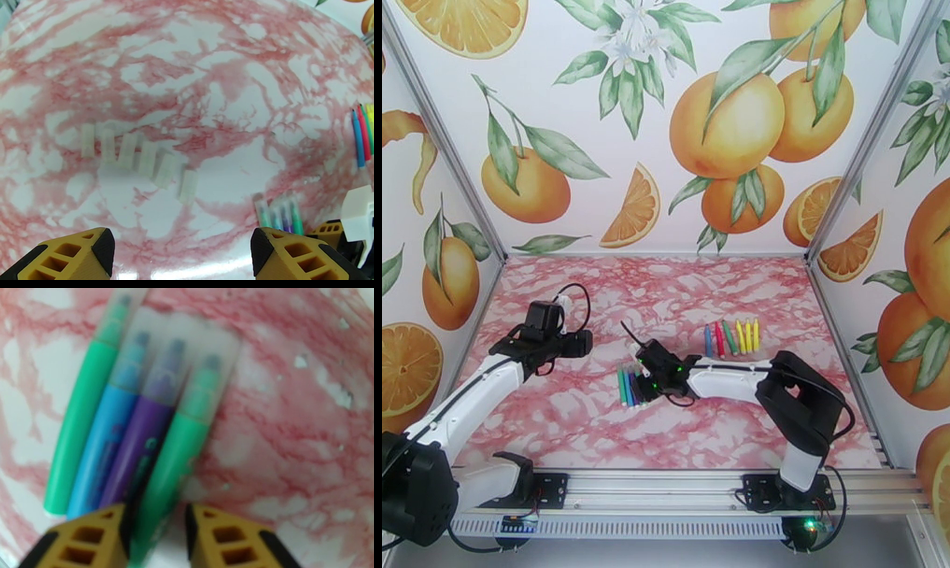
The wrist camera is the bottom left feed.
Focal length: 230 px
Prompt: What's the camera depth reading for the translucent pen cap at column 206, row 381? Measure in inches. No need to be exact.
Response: around 3in

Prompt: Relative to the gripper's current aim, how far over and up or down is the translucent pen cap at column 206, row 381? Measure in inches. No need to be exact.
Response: right 1in, up 2in

